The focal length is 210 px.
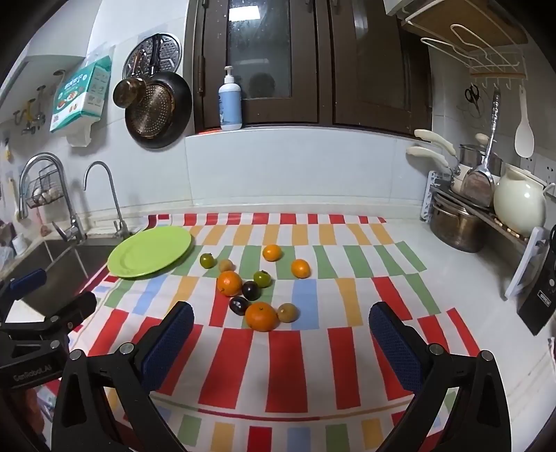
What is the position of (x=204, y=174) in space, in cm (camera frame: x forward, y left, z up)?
(55.2, 21.4, 18.0)

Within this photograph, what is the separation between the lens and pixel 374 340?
0.244 m

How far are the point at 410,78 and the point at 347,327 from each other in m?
0.737

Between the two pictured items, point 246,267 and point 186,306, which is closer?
point 186,306

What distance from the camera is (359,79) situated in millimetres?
472

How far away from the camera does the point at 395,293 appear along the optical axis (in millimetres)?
319

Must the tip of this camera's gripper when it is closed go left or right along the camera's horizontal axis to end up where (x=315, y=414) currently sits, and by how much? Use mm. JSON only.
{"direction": "right", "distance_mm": 34}

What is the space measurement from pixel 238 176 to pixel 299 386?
510 mm

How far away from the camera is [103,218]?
0.592 meters

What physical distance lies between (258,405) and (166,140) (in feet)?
2.005

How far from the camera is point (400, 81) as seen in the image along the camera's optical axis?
46.0 centimetres

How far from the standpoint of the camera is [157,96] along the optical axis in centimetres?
39.3

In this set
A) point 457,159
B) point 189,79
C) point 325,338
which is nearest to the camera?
point 325,338

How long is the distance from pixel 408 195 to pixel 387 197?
0.255 ft

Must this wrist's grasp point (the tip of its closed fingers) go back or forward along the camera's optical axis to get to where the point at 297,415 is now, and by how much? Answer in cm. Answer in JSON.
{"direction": "forward", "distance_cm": 3.6}

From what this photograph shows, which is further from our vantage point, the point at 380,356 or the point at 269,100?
the point at 269,100

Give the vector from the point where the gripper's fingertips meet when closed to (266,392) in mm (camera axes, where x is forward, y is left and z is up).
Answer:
(62, 18, -132)

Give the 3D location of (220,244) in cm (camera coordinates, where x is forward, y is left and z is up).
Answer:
(47.8, 13.9, -1.1)

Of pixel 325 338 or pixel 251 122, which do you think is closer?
pixel 325 338

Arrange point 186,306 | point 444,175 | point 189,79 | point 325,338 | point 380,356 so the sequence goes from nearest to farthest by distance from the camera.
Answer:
1. point 186,306
2. point 380,356
3. point 325,338
4. point 189,79
5. point 444,175

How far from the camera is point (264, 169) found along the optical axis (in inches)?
21.59

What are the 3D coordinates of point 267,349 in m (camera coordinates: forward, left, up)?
(0.245, 0.018, -0.139)

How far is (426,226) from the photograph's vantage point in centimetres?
55.3

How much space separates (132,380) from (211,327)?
246 millimetres

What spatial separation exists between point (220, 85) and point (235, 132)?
17.8cm

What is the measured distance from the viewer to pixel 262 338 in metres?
0.260

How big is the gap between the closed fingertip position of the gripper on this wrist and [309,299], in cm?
20.6
